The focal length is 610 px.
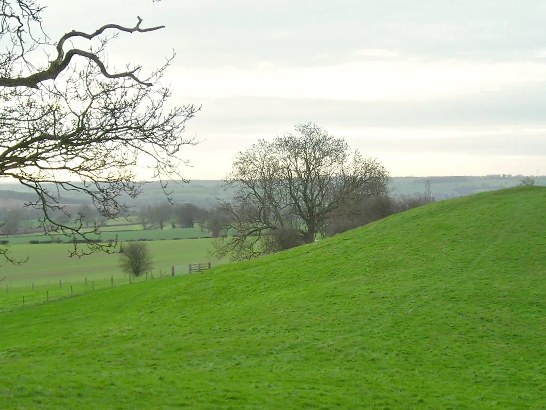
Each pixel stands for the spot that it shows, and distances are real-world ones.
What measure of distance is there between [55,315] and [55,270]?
3694 centimetres

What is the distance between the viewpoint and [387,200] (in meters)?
77.5

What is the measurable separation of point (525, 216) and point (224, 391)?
3527cm

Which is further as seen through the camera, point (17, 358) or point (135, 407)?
point (17, 358)

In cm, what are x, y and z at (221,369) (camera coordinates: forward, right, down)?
(2250, -191, 615)

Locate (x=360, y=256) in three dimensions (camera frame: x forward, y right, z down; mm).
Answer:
(42894, 6294, 3696)

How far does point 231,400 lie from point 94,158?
10711 millimetres

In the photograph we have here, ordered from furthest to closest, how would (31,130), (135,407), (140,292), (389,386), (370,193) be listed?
(370,193)
(140,292)
(389,386)
(135,407)
(31,130)

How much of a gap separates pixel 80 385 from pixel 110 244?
36.1 ft

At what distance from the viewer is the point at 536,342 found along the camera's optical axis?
2503 centimetres

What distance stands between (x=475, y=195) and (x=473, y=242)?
16262 mm

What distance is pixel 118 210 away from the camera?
9723 mm

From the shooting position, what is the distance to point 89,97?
9.13 meters

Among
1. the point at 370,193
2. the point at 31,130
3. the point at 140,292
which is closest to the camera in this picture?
the point at 31,130

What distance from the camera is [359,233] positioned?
4943 cm

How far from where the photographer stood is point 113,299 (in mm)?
42770

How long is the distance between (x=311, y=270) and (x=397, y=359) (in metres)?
18.2

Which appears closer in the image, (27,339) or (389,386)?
(389,386)

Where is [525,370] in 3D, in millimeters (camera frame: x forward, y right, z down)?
(21724, 9424, 6149)

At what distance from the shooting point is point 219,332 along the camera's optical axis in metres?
29.5

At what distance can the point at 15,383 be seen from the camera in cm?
1879

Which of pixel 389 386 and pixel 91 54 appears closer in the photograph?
pixel 91 54

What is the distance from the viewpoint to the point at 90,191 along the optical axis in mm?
9491
